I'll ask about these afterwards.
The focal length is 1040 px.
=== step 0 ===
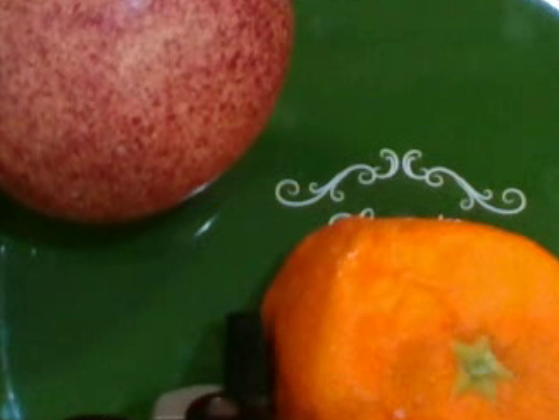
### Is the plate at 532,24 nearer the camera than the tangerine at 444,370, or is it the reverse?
Comparing the plate at 532,24 and the tangerine at 444,370, the smaller distance from the camera belongs to the tangerine.

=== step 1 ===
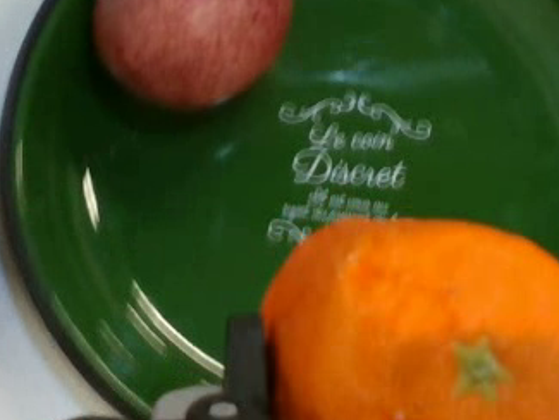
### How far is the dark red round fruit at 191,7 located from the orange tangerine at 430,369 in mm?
The 3D distance between the dark red round fruit at 191,7 and the orange tangerine at 430,369 comes to 196 millimeters.

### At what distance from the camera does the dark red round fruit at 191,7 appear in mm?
From the lens, the dark red round fruit at 191,7 is about 320 millimeters away.

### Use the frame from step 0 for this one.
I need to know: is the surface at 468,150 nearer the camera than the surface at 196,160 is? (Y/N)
N

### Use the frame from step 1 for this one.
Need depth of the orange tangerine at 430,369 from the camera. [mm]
The camera sees the orange tangerine at 430,369 at a depth of 151 millimeters.

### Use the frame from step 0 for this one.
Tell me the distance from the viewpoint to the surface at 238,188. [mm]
Seen from the camera, the surface at 238,188 lies at a depth of 220 millimeters.

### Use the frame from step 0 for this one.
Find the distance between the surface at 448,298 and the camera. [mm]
Relative to the camera, the surface at 448,298 sits at a depth of 159 millimeters.

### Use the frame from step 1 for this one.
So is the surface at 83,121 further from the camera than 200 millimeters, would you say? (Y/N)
Y

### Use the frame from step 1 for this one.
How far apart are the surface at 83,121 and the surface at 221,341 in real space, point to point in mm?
distance from the surface at 83,121 to the surface at 221,341 is roughly 89 millimeters

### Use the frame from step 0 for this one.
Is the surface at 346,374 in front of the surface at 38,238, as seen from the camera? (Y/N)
Y

